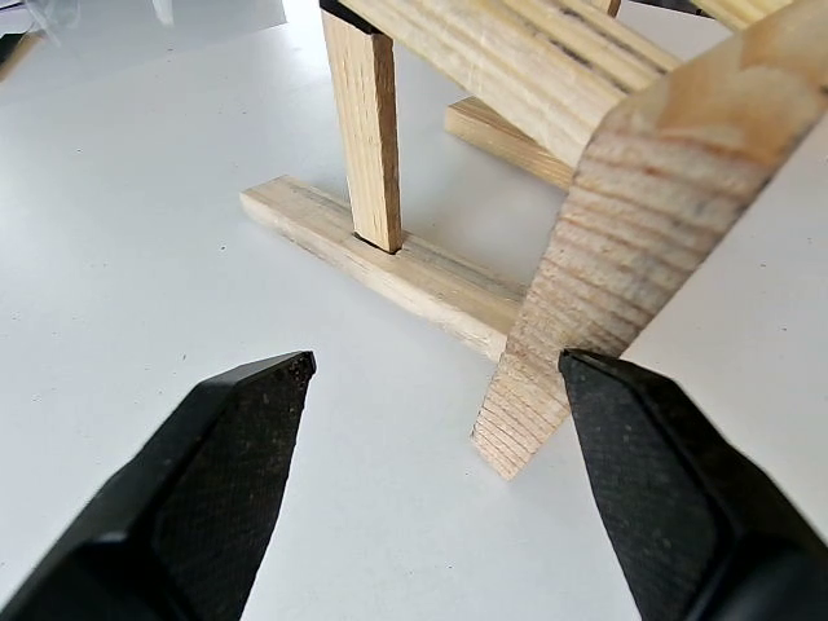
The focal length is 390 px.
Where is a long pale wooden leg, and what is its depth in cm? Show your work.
Position in the image: (674, 164)
Edges: (578, 166), (697, 265)
Size in the image = sqrt((697 - 578)^2 + (265 - 166)^2) = 155 px
Physical size: about 2.8 cm
Distance from the camera = focal length * physical size / size in the image = 390 * 2.8 / 155 = 7.0 cm
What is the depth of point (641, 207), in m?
0.071
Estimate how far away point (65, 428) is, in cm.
16.7
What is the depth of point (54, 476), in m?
0.155
